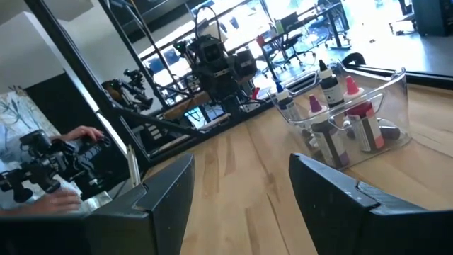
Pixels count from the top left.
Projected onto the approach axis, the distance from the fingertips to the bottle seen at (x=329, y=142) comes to 21.6 cm.
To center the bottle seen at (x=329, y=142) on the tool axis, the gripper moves 14.2 cm right and 8.5 cm down.
